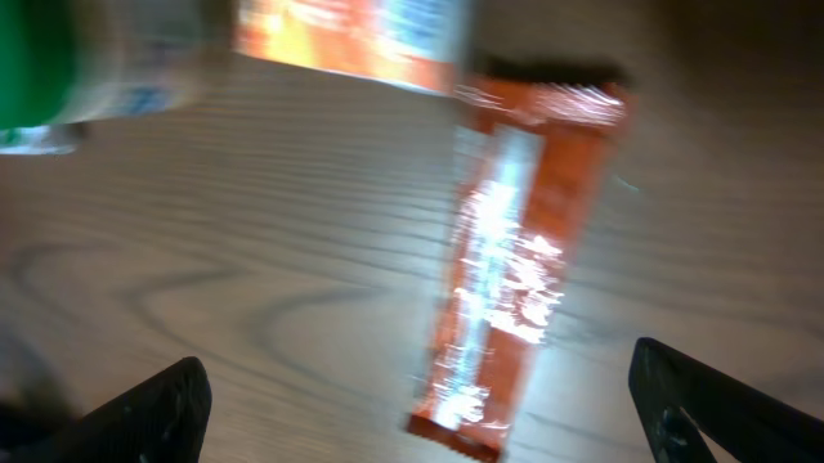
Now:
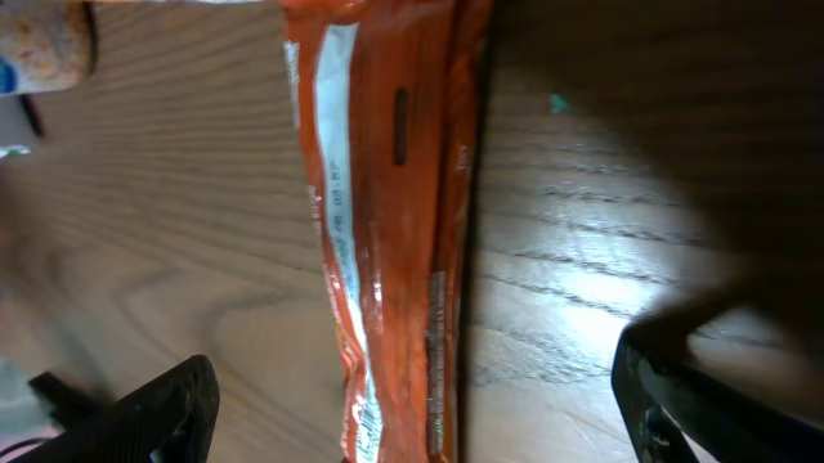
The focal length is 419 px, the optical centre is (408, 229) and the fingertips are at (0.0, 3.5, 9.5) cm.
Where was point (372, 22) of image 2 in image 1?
[556, 137]
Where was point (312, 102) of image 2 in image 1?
[491, 172]
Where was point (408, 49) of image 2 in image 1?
[582, 158]
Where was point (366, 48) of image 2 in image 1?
[551, 152]
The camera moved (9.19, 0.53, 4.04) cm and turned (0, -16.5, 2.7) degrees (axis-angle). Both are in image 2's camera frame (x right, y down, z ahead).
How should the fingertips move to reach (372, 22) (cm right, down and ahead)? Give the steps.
Match in image 1: (556, 137)
Lens distortion: small
With the camera's turn undone = (556, 137) rotated by (0, 16.5, -2.7) degrees = (706, 111)
Shift in x = 706 - 372 = 334 px
Pixels from centre = 706 - 408 = 298 px
Depth = (focal length · move right - pixels from centre · move ahead) / shift = (419 · 9.19 - 298 · 4.04) / 334 = (3850.61 - 1203.92) / 334 = 2646.69 / 334 = 7.9 cm
Right of the camera = (x - centre x) · depth / focal length = (372 - 408) · 7.9 / 419 = -0.7 cm
Down from the camera = (y - centre y) · depth / focal length = (22 - 229) · 7.9 / 419 = -3.9 cm
From the fingertips = (right, down, depth) - fingertips = (-0.7, -3.9, 7.9) - (0.0, 3.5, 9.5) = (-0.7, -7.4, -1.6) cm
Between the fingers? no
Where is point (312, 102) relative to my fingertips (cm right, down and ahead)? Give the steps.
Match in image 1: (491, 172)
Lens distortion: small
With the camera's turn undone = (491, 172) rotated by (0, 16.5, -2.7) degrees = (625, 159)
Shift in x = 625 - 312 = 313 px
Pixels from centre = 625 - 408 = 217 px
Depth = (focal length · move right - pixels from centre · move ahead) / shift = (419 · 9.19 - 217 · 4.04) / 313 = (3850.61 - 876.68) / 313 = 2973.93 / 313 = 9.5 cm
Right of the camera = (x - centre x) · depth / focal length = (312 - 408) · 9.5 / 419 = -2.2 cm
Down from the camera = (y - centre y) · depth / focal length = (102 - 229) · 9.5 / 419 = -2.9 cm
From the fingertips = (right, down, depth) - fingertips = (-2.2, -2.9, 9.5) - (0.0, 3.5, 9.5) = (-2.2, -6.4, 0.0) cm
Between the fingers? no
